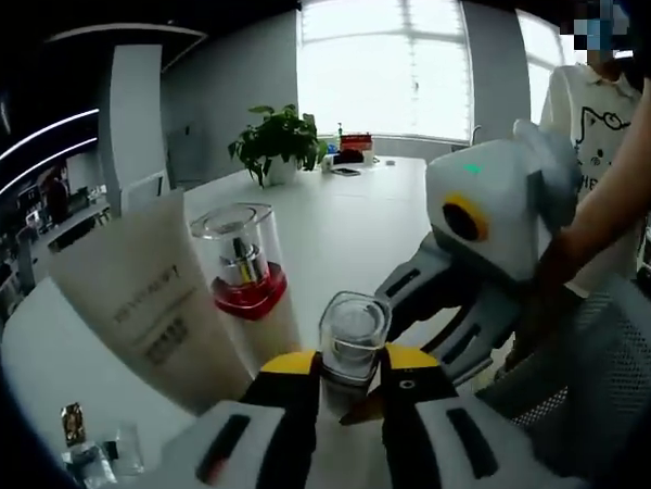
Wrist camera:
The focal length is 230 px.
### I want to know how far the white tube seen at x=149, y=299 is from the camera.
6.0 centimetres.

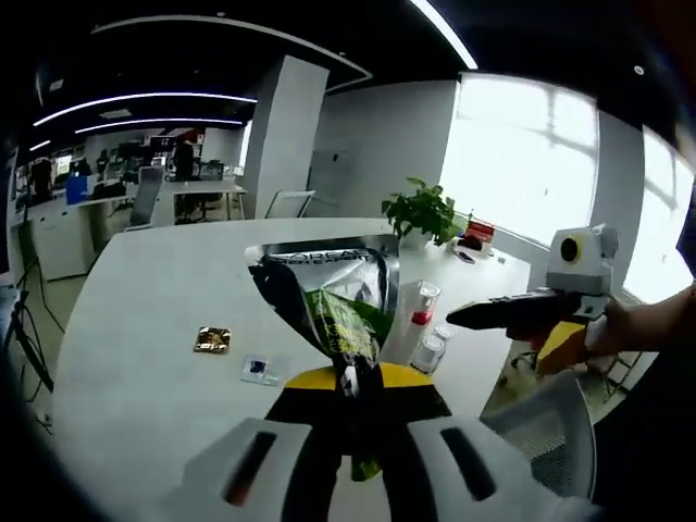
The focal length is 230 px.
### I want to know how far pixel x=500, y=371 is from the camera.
37.0 centimetres.

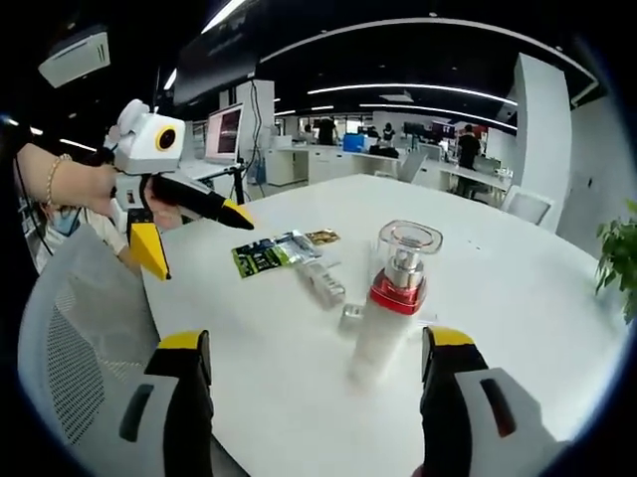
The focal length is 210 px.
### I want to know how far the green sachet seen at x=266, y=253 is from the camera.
41.1 centimetres.

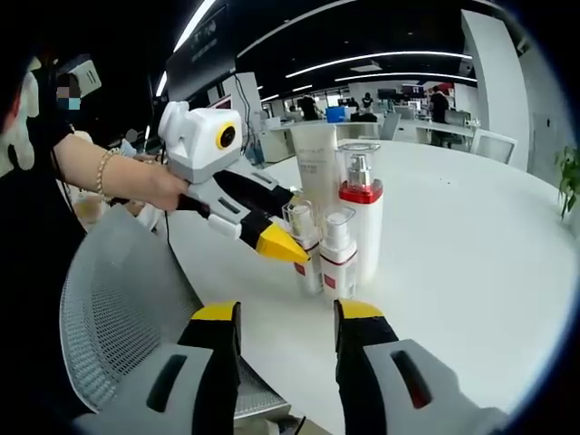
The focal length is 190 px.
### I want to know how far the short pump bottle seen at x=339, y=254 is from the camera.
15.4 centimetres.

